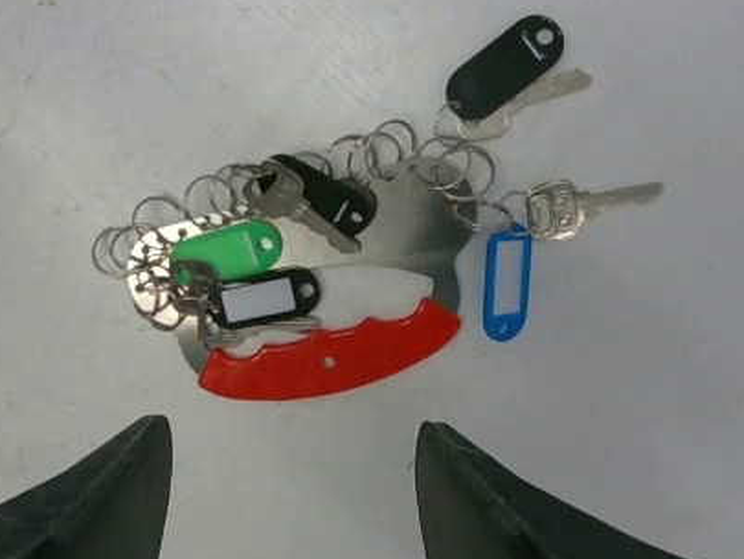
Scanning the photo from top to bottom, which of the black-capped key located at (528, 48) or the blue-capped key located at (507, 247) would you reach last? the blue-capped key
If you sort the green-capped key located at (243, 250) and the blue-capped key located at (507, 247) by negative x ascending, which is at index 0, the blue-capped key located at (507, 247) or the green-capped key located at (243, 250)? the blue-capped key
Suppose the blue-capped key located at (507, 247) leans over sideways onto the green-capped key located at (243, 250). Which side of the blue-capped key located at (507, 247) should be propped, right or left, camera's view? left
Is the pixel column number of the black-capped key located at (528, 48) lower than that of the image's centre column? no
